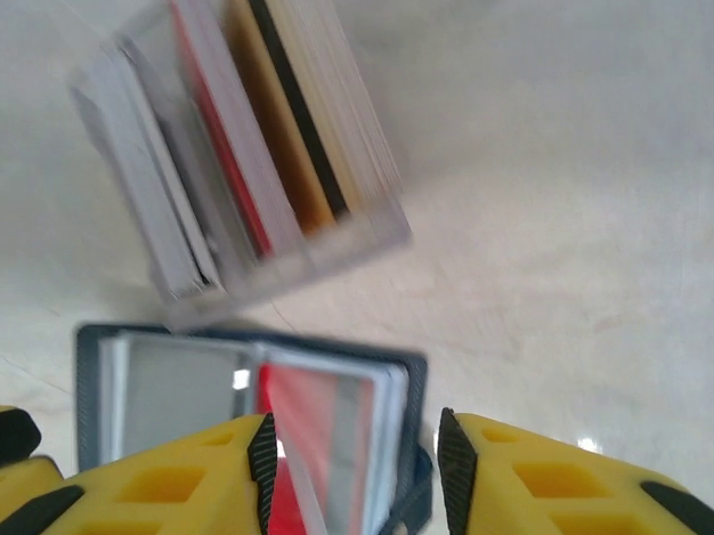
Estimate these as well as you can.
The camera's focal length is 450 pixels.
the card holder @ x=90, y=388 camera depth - 9.0in.
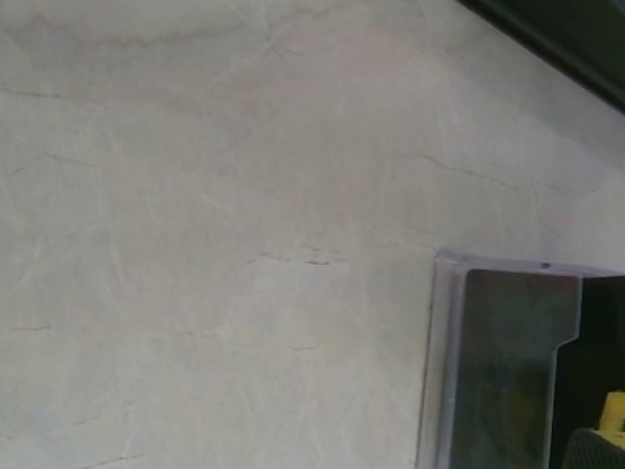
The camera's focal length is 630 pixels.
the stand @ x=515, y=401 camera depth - 9.1in.
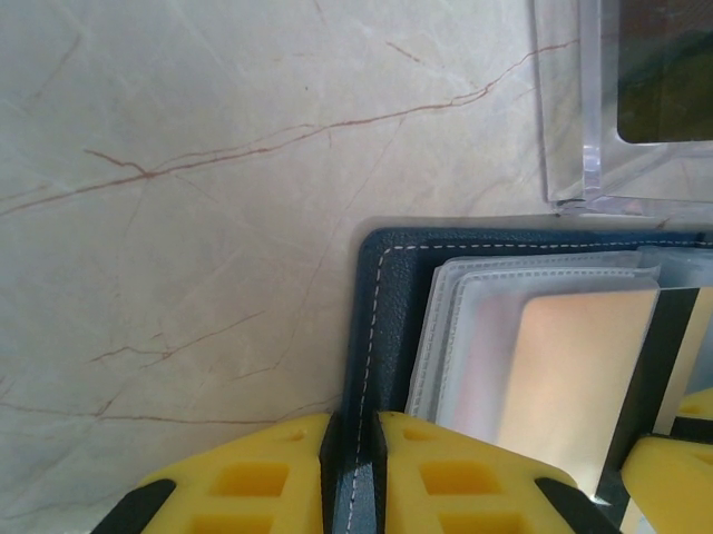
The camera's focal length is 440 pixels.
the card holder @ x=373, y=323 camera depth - 3.3in.
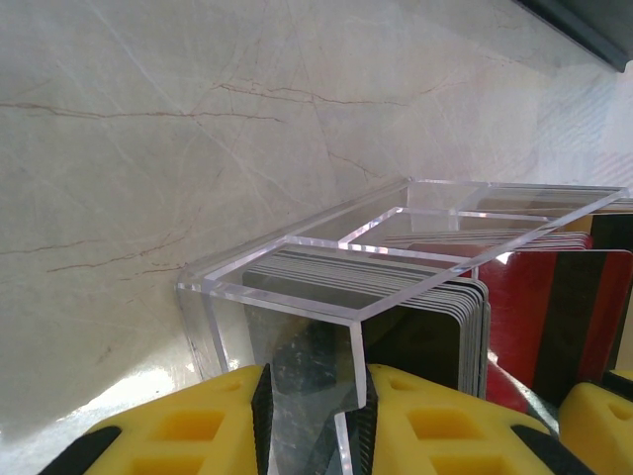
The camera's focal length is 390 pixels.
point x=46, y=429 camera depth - 3.4in.
